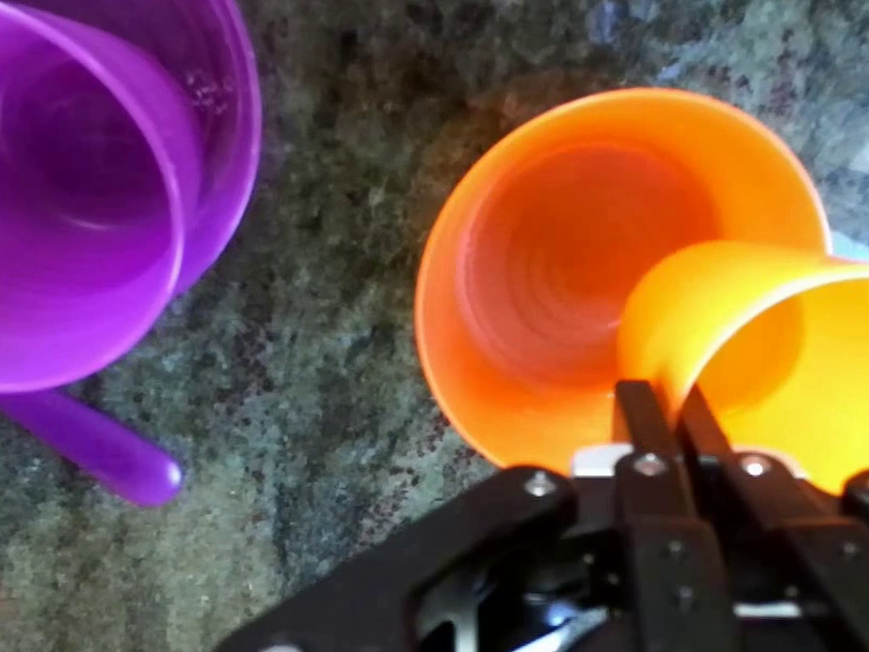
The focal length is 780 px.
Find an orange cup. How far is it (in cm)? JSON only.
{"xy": [640, 172], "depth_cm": 24.9}
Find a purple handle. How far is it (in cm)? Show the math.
Position in the image: (117, 456)
Opposite edges: (70, 460), (100, 412)
Size in the image = √((100 - 70)² + (460 - 412)²) = 57 px
True size ≈ 1.9 cm
Depth = focal length × true size / size in the image = 780 × 1.9 / 57 = 26.0 cm
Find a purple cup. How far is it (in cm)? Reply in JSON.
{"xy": [13, 154], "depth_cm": 21.6}
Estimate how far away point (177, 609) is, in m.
0.290
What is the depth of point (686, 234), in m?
0.260
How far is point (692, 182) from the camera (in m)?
0.250
